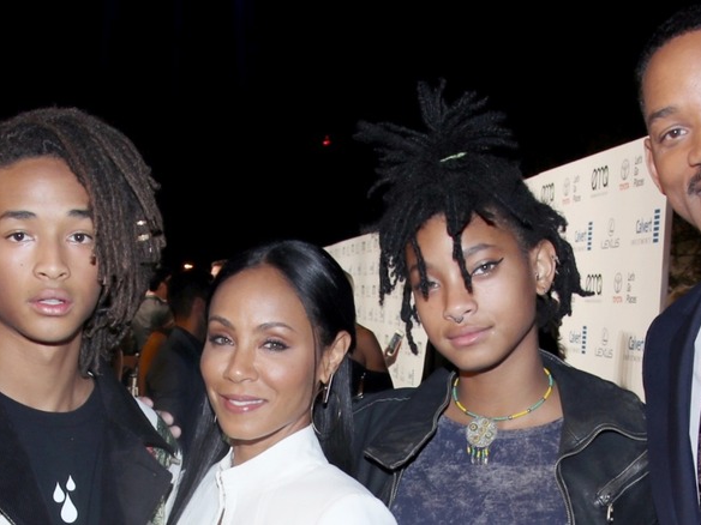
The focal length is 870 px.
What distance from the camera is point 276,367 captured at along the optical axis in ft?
7.22

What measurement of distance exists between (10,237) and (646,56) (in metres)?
1.65

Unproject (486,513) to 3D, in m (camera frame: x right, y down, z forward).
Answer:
(0.35, 0.64, 2.20)

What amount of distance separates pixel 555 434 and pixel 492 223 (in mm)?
591

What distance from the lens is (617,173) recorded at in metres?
4.01

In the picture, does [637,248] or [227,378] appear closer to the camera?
[227,378]

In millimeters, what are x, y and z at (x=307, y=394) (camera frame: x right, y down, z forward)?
(-110, 345, 2273)

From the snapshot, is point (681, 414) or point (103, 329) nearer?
point (681, 414)

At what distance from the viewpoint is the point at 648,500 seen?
85.2 inches

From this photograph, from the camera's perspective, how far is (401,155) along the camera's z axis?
2.51m

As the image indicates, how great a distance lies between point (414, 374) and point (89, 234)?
5564mm

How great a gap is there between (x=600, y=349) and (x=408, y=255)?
208cm

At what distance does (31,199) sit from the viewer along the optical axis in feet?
7.09

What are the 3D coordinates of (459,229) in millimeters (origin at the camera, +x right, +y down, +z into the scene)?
(287, -87, 2296)

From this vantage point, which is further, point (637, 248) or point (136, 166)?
point (637, 248)

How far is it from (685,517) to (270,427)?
1003mm

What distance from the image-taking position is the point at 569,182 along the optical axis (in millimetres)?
4461

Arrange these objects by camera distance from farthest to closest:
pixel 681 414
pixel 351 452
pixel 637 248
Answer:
1. pixel 637 248
2. pixel 351 452
3. pixel 681 414

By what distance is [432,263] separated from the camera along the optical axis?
7.73ft

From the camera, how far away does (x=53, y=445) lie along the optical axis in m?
2.25

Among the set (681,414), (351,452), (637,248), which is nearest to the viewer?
(681,414)

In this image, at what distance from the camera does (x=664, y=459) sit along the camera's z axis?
203 centimetres

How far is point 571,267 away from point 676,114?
2.17 ft
